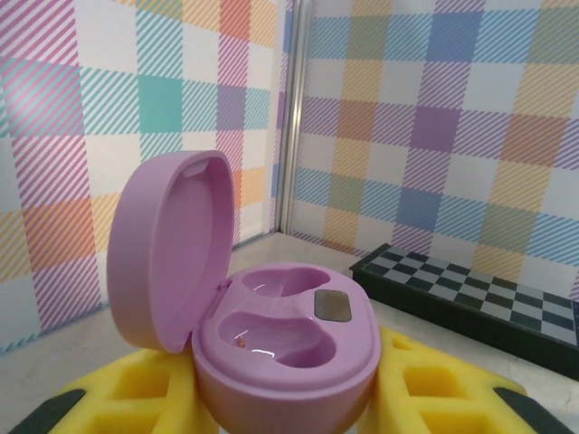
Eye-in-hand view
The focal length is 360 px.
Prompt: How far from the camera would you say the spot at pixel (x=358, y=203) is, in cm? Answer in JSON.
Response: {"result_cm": 86.6}

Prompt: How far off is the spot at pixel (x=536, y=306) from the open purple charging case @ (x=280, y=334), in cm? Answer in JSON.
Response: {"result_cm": 65.2}

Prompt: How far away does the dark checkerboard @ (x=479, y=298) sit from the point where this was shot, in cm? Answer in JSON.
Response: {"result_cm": 57.7}

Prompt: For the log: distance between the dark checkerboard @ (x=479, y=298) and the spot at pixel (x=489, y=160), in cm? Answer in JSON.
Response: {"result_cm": 28.8}

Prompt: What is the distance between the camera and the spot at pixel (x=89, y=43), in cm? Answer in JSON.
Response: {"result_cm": 46.0}

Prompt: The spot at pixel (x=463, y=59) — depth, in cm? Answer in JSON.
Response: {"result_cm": 68.4}

